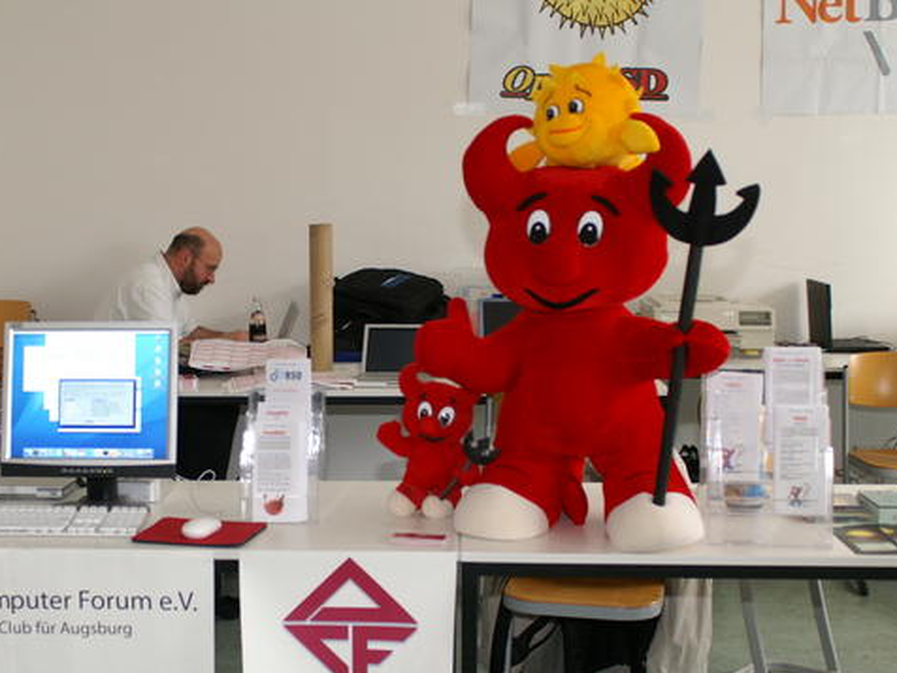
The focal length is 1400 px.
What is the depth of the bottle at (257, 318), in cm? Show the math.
Endpoints: (256, 298), (258, 342)
True size ≈ 19.7 cm
Size in the image = √((258 - 256)² + (342 - 298)²) = 44 px
Depth = focal length × true size / size in the image = 1400 × 19.7 / 44 = 626.8 cm
